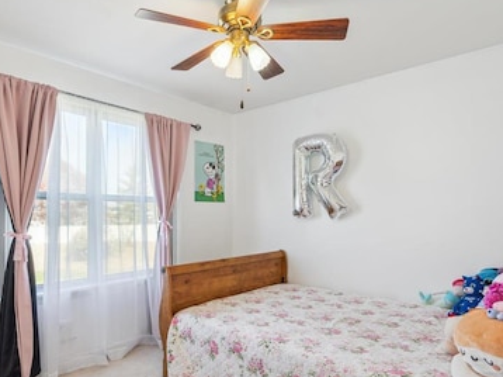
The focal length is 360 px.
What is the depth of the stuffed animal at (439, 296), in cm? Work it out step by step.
Edge pixels: (419, 299), (462, 283)
Real size ≈ 30.8 cm
Size in the image = √((462 − 419)² + (299 − 283)²) = 46 px
Depth = focal length × real size / size in the image = 360 × 30.8 / 46 = 241.0 cm
